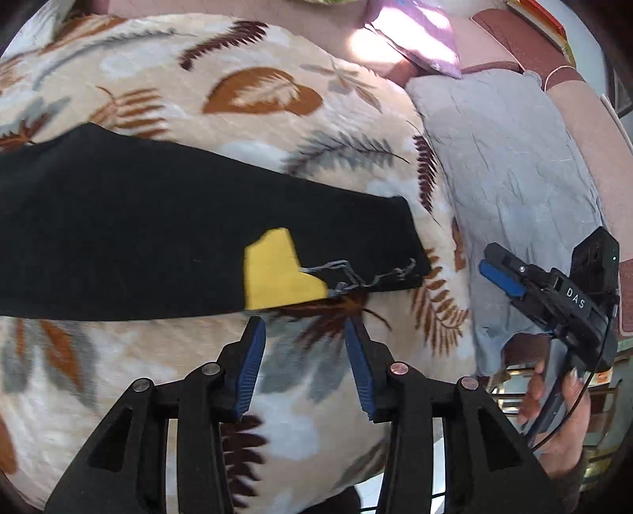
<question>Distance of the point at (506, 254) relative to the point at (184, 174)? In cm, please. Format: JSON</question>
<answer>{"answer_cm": 26.6}</answer>
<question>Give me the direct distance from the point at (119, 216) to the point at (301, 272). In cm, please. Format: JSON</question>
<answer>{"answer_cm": 14.4}</answer>
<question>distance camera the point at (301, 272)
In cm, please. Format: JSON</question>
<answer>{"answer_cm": 18.7}</answer>
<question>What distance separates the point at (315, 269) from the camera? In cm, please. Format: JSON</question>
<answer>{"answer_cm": 19.6}</answer>
